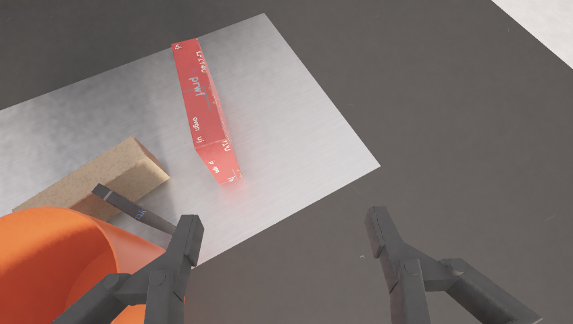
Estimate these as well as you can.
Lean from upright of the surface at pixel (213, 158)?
0°

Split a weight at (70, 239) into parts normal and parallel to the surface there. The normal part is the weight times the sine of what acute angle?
3°

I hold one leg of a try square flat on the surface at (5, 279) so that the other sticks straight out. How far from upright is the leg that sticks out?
88°

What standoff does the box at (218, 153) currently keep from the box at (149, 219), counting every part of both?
1.9 inches

